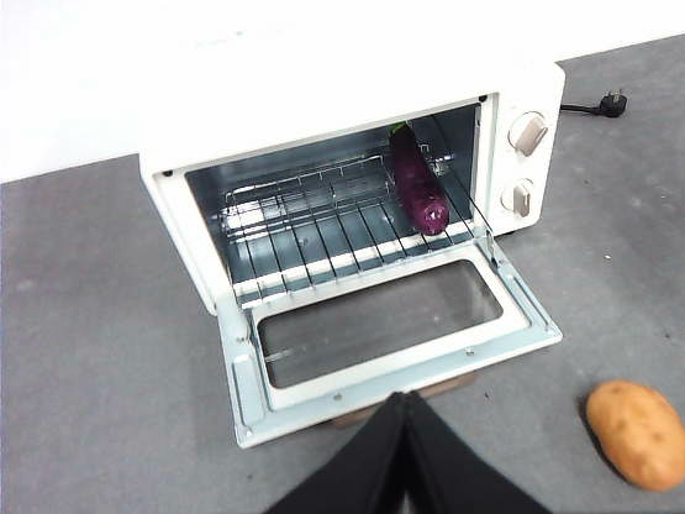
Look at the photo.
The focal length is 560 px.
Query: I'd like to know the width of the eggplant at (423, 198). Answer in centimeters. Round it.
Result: Around 4 cm.
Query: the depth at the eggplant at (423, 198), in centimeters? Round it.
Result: Around 53 cm.
